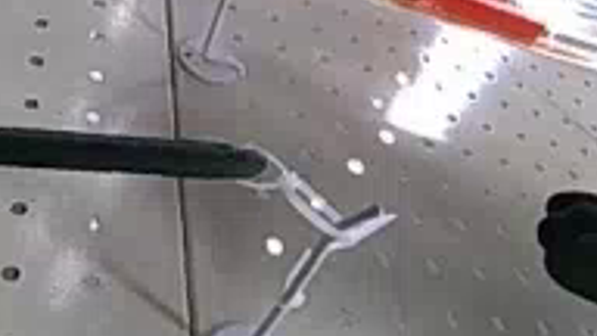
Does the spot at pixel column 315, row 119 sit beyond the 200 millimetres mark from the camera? yes
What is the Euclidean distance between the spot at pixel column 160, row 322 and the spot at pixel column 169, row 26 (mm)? Around 184 millimetres, point to point.
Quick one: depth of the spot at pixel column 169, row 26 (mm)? Looks like 370 millimetres.
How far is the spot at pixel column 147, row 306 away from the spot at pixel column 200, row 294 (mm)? Approximately 23 millimetres.
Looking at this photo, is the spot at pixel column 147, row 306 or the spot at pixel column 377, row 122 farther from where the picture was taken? The spot at pixel column 377, row 122 is the more distant one.
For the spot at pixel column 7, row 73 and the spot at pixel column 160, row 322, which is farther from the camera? Looks like the spot at pixel column 7, row 73.
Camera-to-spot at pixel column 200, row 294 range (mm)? Looks like 266 millimetres.
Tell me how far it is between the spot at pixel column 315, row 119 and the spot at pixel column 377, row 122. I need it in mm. About 44 millimetres apart.
